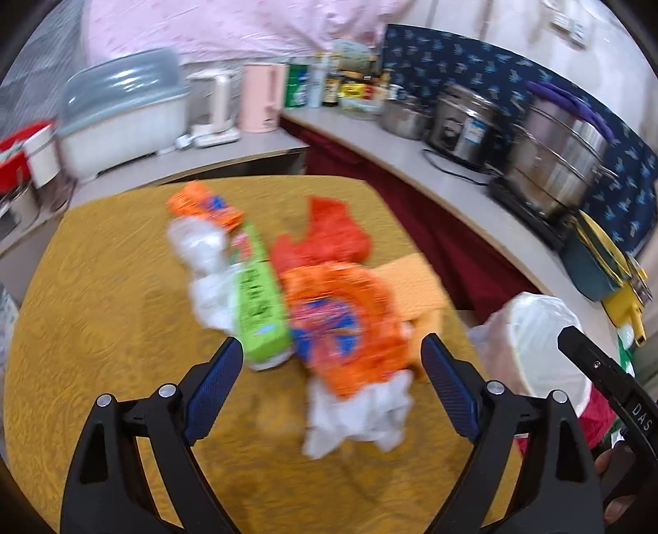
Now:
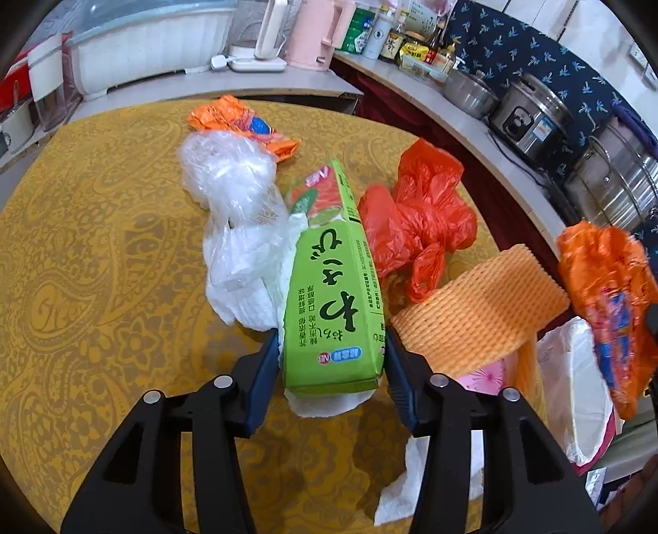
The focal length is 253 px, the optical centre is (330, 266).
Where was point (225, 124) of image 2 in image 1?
[194, 206]
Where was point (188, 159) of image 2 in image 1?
[173, 238]
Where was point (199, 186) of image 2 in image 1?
[182, 254]
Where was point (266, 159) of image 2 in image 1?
[219, 232]
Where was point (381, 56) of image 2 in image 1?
[323, 103]
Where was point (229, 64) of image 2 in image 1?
[192, 142]
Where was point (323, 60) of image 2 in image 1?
[271, 121]
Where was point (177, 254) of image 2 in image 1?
[175, 296]
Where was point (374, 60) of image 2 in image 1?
[317, 109]
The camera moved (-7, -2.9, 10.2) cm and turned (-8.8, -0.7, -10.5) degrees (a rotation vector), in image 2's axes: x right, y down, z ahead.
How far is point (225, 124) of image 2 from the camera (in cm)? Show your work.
Match in image 1: (194, 206)
Lens distortion: too large to triangulate
Depth: about 22.2 cm
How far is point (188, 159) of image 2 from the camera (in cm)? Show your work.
Match in image 1: (173, 238)
Lens distortion: too large to triangulate
Depth: about 14.9 cm
